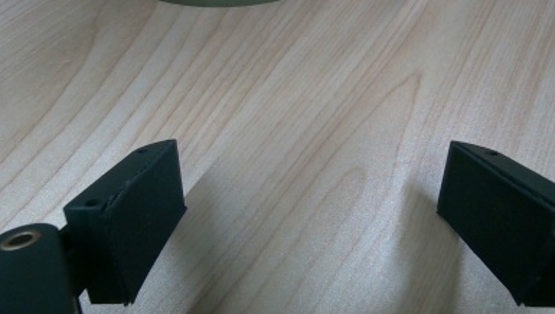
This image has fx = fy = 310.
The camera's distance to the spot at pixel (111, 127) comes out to 11.5 centimetres.
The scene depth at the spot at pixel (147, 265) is 7.3 centimetres.
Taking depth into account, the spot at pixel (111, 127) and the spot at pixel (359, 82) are 9.5 centimetres apart.
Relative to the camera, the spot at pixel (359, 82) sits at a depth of 12.1 centimetres.
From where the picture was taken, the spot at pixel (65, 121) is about 11.7 centimetres away.
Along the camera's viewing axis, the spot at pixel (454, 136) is 11.0 centimetres out.
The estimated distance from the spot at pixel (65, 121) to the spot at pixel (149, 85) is 3.3 centimetres.
